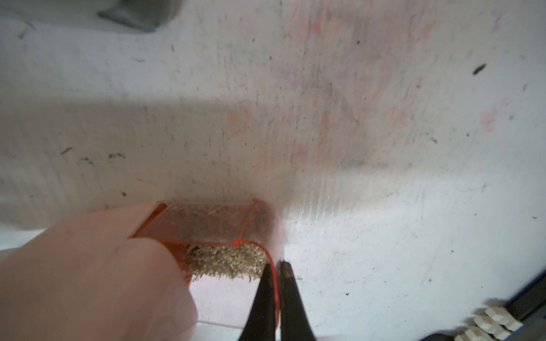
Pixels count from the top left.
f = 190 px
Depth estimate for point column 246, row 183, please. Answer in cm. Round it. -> 11 centimeters
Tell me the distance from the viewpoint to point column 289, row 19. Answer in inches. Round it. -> 3 inches
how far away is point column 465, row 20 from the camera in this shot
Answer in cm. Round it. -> 9 centimeters
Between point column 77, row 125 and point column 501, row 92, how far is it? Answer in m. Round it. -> 0.22 meters
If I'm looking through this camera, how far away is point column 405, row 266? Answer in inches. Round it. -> 6 inches
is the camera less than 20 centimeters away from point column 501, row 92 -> yes
